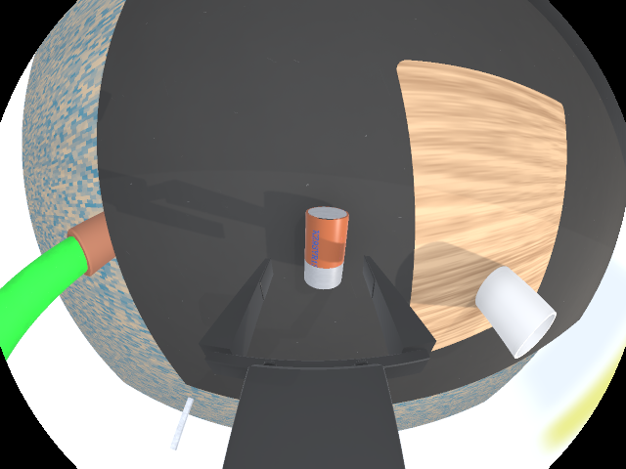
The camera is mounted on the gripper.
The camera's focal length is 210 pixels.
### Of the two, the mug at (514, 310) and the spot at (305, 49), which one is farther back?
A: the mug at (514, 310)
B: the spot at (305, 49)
A: the mug at (514, 310)

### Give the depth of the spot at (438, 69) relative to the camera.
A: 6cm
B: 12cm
B: 12cm

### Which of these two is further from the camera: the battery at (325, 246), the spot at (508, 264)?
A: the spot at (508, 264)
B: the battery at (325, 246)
A: the spot at (508, 264)

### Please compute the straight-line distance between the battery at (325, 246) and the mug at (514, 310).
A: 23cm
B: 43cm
A: 23cm

